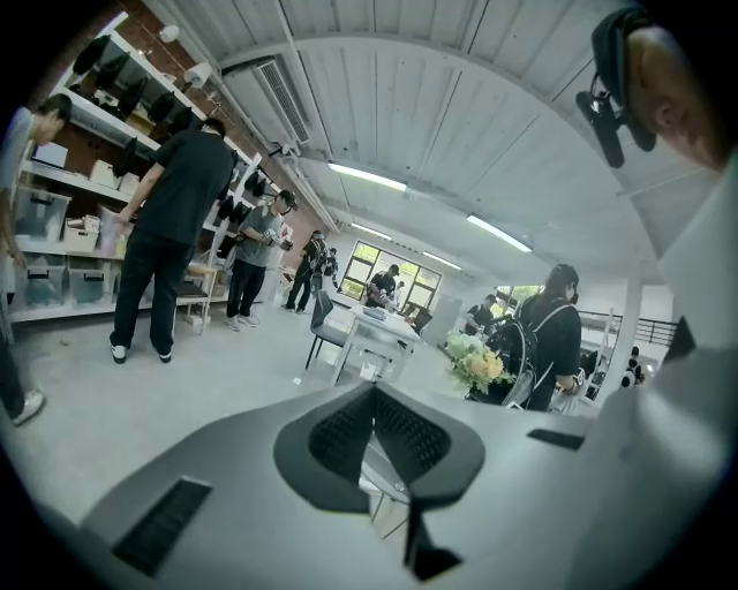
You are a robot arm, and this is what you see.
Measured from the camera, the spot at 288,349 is 1.9 metres away.
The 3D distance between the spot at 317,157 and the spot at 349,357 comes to 3.3 metres.
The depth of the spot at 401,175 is 2.4 metres.
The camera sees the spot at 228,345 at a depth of 1.4 metres.
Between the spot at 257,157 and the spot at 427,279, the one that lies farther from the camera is the spot at 427,279.
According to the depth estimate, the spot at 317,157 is 2.5 metres from the camera.
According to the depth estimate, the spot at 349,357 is 2.3 metres from the camera.
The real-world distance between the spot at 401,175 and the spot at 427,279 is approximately 2.7 metres.
